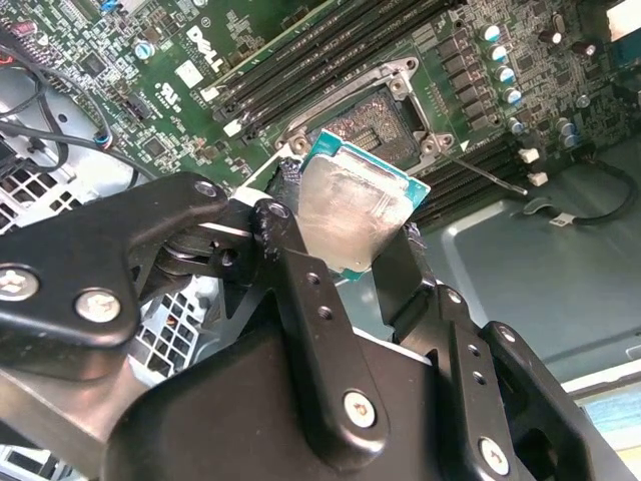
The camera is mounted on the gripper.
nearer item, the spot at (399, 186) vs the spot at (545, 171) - the spot at (399, 186)
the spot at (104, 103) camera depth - 25.1cm
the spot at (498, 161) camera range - 26.7cm
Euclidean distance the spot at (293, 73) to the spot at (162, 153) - 10.6cm
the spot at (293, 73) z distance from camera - 23.6cm
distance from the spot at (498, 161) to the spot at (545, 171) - 3.6cm
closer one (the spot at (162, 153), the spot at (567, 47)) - the spot at (567, 47)
